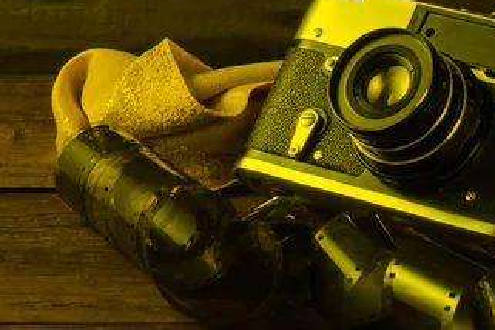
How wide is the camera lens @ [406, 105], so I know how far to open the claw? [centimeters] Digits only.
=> 5.0
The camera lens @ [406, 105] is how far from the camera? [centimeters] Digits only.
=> 63.5
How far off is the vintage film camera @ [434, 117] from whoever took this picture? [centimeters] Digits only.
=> 63.8
